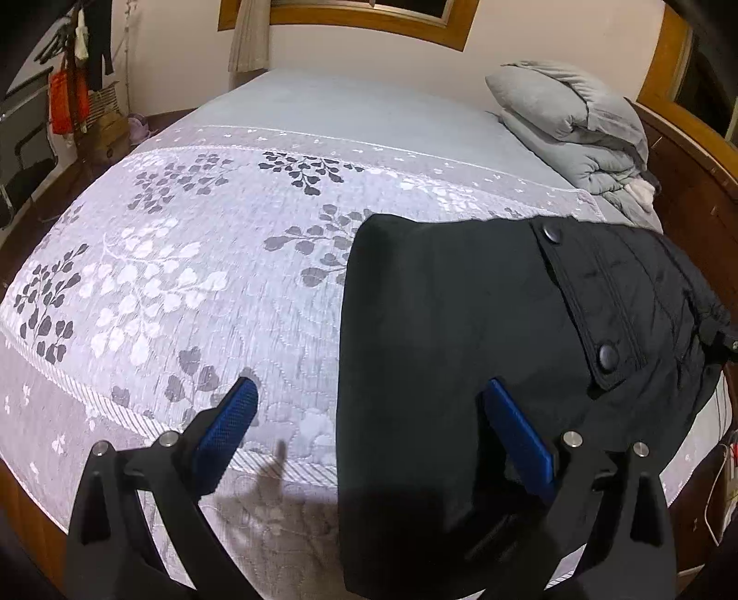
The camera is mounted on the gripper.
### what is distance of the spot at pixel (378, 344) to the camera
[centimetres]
14.0

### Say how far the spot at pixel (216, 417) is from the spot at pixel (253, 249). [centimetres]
24.0

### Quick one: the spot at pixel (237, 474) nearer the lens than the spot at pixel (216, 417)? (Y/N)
N

